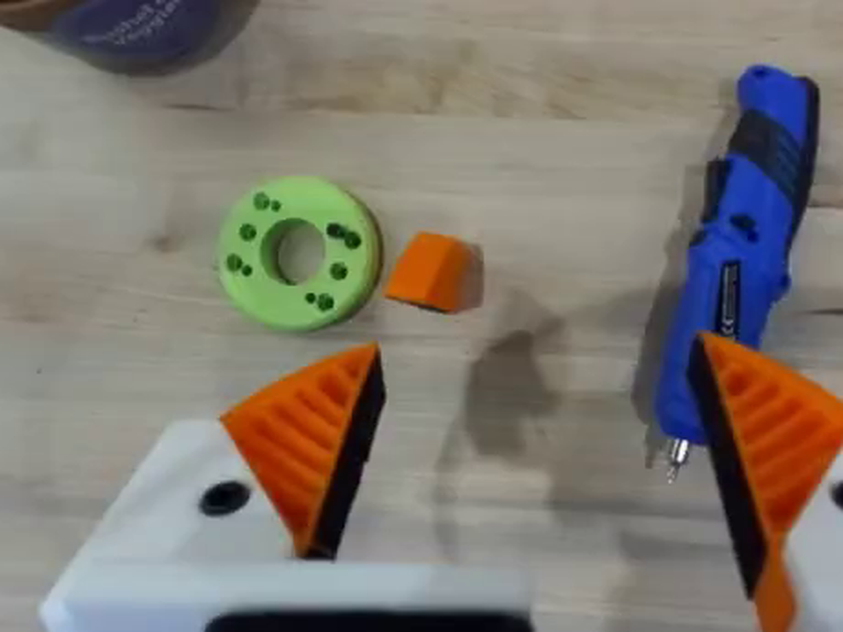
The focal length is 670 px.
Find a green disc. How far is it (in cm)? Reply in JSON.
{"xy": [303, 305], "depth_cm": 37.6}
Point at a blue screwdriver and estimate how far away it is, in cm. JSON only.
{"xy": [759, 180], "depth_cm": 34.6}
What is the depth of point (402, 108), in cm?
39.7
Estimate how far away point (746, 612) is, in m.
0.374
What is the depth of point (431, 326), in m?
0.391
